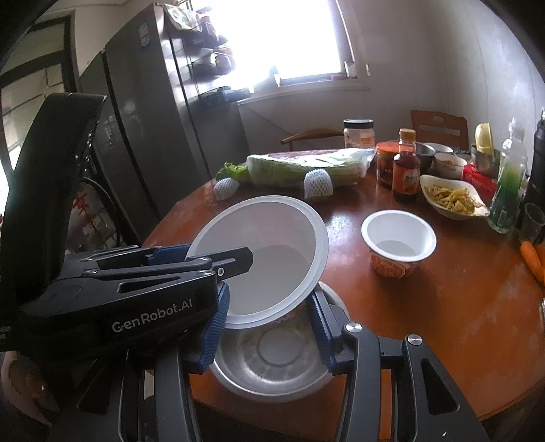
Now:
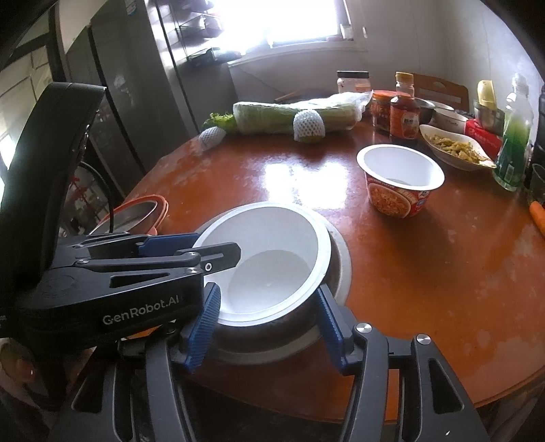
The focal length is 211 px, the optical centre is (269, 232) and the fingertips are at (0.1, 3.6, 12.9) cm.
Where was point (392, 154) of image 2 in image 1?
[392, 220]
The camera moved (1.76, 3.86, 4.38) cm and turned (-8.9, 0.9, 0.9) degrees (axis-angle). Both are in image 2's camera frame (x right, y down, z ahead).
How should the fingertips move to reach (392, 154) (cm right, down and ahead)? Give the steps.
Same point in image 1: (392, 220)
Lens distortion: too large to triangulate
Depth by eye ~ 23.1 cm
Right of the camera ~ 16.4 cm
Down from the camera ~ -10.3 cm
From the fingertips = (right, down, depth) - fingertips = (16.4, -10.3, 23.1) - (0.1, 3.6, 12.9) = (16.3, -13.9, 10.2) cm
Would the fingertips close on that exact spot? no
